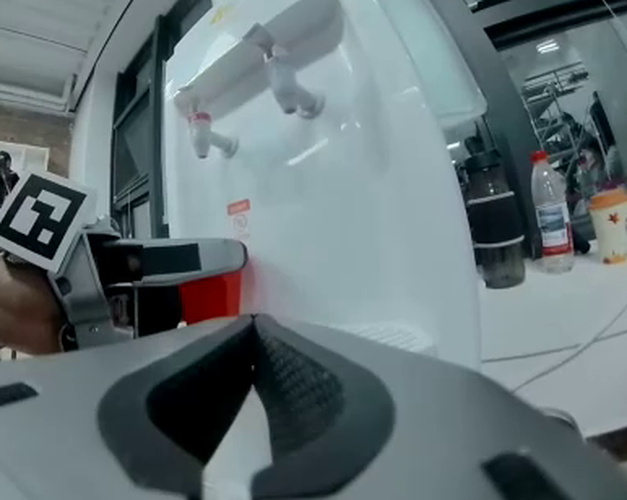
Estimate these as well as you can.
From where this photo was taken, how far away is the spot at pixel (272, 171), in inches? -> about 9.1 inches
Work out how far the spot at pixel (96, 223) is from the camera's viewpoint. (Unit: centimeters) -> about 13.1 centimeters
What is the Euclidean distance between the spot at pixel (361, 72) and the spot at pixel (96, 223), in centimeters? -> about 24.2 centimeters
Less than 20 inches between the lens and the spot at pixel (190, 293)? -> yes
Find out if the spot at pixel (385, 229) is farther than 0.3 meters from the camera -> no
